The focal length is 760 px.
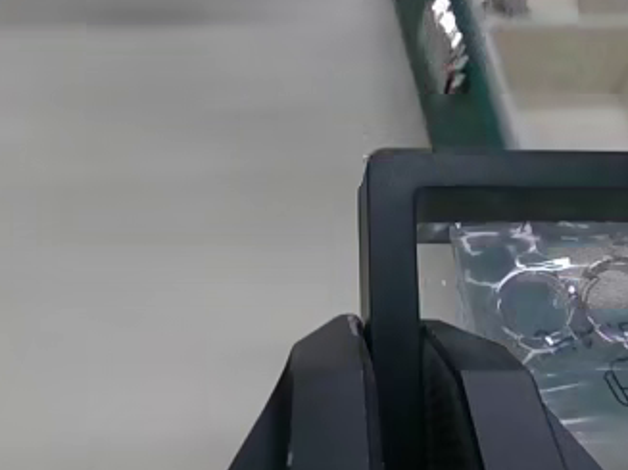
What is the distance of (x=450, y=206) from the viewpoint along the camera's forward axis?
0.348 ft

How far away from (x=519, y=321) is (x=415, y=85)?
0.22 m

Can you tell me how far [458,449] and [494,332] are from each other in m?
0.04

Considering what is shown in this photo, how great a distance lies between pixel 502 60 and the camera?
27.9 cm

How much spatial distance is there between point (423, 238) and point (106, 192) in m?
0.18

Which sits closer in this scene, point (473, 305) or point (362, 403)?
point (362, 403)

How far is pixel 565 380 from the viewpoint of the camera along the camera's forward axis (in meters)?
0.10

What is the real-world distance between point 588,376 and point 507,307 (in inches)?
0.59

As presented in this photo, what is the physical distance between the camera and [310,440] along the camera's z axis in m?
0.07

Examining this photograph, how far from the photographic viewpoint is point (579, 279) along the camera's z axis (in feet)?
0.35

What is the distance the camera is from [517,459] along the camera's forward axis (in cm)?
6.6

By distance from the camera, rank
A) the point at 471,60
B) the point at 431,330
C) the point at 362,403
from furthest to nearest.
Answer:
the point at 471,60 → the point at 431,330 → the point at 362,403

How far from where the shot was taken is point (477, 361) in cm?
8.3

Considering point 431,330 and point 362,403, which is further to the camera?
point 431,330

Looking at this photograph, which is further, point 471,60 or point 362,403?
point 471,60

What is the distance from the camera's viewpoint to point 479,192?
0.10 m

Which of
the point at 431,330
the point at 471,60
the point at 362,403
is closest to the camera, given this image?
the point at 362,403

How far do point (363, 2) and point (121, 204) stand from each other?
0.15 metres

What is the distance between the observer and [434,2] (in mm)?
252

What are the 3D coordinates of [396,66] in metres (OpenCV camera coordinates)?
(0.034, -0.069, 0.316)

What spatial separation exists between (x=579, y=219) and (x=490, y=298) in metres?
0.02

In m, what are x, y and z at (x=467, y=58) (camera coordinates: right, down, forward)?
(0.048, -0.054, 0.237)

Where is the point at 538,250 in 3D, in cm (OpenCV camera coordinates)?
(3.2, 0.2, 10.8)
